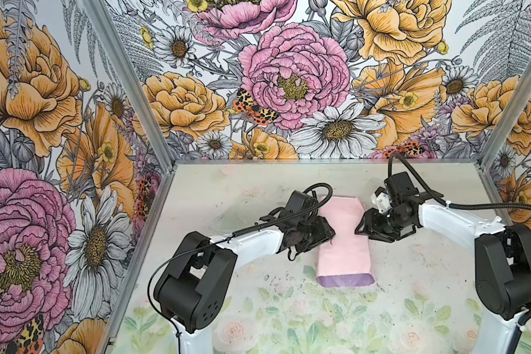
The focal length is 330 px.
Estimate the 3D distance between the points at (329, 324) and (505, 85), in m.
0.911
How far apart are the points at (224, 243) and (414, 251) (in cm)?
64.2
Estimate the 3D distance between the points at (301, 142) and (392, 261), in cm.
53.5
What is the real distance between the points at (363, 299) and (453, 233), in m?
0.378
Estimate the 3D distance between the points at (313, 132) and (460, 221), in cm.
70.0
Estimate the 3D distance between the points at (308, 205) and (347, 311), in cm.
31.9
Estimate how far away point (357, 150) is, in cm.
126.2
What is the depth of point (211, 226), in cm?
107.0
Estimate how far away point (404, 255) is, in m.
0.996
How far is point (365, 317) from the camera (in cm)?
87.5
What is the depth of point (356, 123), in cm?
116.5
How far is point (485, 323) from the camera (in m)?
0.599
